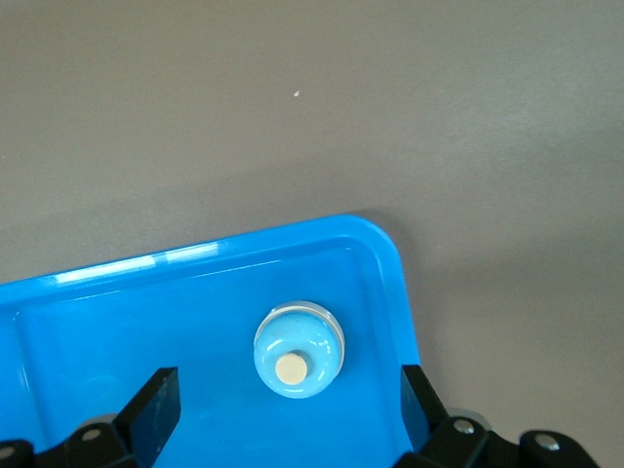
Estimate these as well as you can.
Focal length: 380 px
The z-distance from the camera to the bell is 23.8 cm.
The lateral offset of the bell from the gripper fingertips is 0.1 cm to the right.
